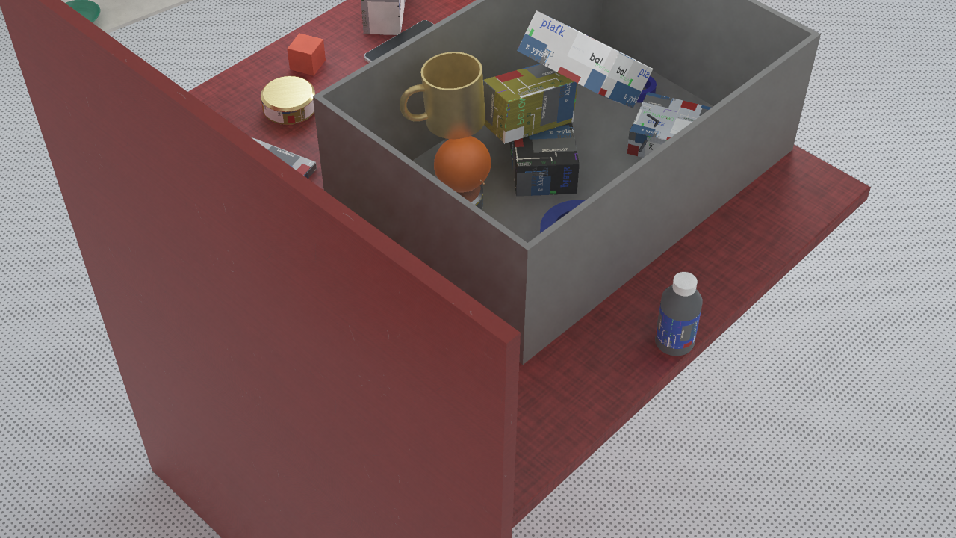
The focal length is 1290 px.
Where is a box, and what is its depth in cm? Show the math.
Location: (528, 101)
Edge pixels: (520, 69), (539, 132)
Apparent size = √((539 - 520)² + (132 - 69)²) = 66 px
Real size ≈ 9.6 cm
Distance = focal length · real size / apparent size = 1290 · 9.6 / 66 = 187.6 cm
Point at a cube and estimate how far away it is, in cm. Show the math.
Location: (306, 54)
Edge pixels: (286, 49), (325, 59)
Apparent size = √((325 - 286)² + (59 - 49)²) = 40 px
Real size ≈ 6.5 cm
Distance = focal length · real size / apparent size = 1290 · 6.5 / 40 = 209.6 cm
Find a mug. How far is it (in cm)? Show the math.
Location: (452, 104)
Edge pixels: (439, 55), (444, 137)
Apparent size = √((444 - 439)² + (137 - 55)²) = 82 px
Real size ≈ 11.8 cm
Distance = focal length · real size / apparent size = 1290 · 11.8 / 82 = 185.6 cm
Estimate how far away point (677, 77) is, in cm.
207.8
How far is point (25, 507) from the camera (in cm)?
251.7
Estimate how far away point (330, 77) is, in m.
2.10
